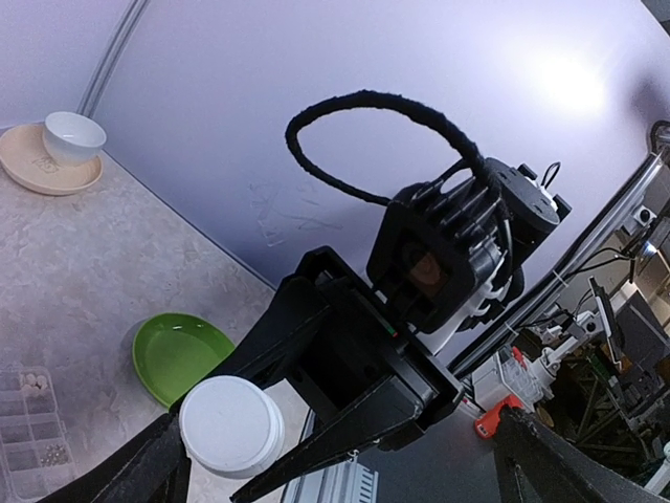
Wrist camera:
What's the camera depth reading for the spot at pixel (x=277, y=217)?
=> 71.6 cm.
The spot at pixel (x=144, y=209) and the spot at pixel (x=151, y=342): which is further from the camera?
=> The spot at pixel (x=144, y=209).
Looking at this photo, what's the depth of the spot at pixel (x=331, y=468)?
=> 42.6 cm.
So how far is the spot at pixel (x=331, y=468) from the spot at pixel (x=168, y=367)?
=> 24.4 cm.
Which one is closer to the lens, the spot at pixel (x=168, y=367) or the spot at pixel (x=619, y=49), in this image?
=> The spot at pixel (x=168, y=367).
